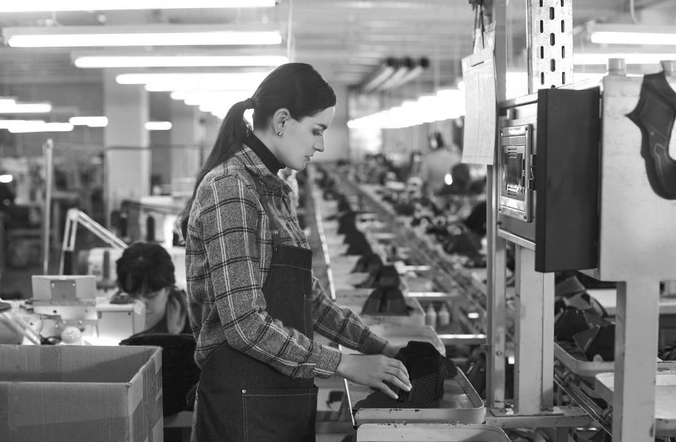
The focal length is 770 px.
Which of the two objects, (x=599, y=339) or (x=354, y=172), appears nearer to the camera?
(x=599, y=339)

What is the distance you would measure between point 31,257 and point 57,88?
1560cm

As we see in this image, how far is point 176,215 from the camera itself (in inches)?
288

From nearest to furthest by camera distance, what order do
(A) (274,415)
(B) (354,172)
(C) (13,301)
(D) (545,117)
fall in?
(D) (545,117) < (A) (274,415) < (C) (13,301) < (B) (354,172)

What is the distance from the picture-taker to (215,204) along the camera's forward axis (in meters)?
1.71

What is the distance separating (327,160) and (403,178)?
11.3m

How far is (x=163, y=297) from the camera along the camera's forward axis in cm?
355

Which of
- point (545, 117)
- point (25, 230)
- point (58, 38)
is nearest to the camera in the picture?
point (545, 117)

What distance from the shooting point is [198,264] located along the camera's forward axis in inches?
70.2

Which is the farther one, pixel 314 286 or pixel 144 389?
pixel 314 286

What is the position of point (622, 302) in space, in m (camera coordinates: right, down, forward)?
(0.57, 0.16, 1.54)

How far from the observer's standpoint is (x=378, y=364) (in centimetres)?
177

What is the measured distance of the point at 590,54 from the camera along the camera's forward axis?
6.24 metres

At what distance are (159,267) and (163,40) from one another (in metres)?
1.88

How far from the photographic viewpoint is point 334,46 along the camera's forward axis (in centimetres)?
1625

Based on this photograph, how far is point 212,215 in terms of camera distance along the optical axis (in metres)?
1.71

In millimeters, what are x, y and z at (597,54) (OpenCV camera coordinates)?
(2129, -1365, 6324)

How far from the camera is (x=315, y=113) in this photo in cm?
180

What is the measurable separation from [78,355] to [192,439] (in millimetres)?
372

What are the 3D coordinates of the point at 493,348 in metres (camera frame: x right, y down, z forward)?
(0.45, 0.37, 2.25)

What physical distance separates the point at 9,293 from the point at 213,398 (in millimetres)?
3091

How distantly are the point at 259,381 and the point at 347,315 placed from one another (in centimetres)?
44
